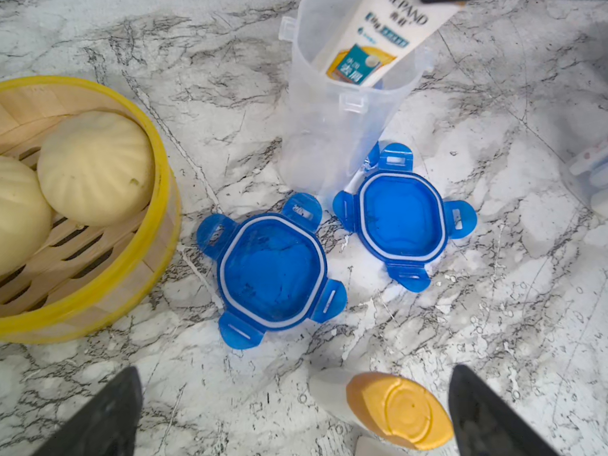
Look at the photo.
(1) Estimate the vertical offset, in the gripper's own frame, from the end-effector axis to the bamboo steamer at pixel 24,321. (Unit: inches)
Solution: 2.1 down
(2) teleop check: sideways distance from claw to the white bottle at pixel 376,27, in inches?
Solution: 1.7 to the right
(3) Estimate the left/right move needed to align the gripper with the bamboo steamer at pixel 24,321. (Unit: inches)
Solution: 5.5 to the left
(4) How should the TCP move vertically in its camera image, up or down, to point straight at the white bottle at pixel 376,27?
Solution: up
